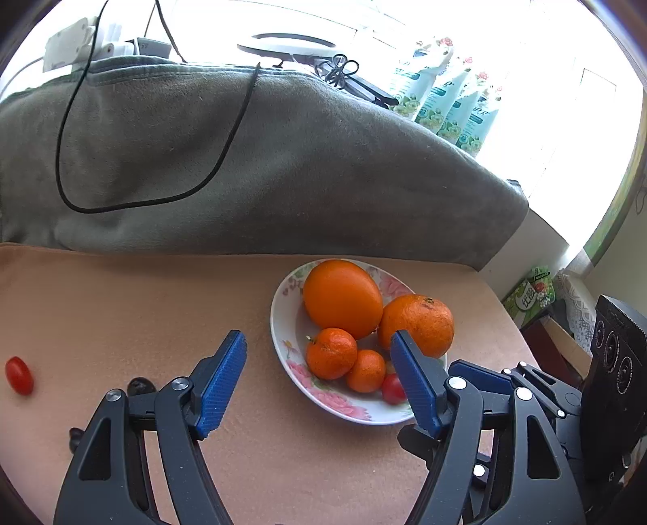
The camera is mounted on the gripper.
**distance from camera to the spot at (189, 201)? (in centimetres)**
about 18.4 centimetres

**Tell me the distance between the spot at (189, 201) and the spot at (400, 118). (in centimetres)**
about 21.1 centimetres

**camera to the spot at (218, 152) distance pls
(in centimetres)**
about 17.2 centimetres

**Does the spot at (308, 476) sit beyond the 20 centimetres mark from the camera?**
nope

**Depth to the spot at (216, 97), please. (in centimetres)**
about 14.2 centimetres

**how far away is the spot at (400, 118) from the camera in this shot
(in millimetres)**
about 203 millimetres

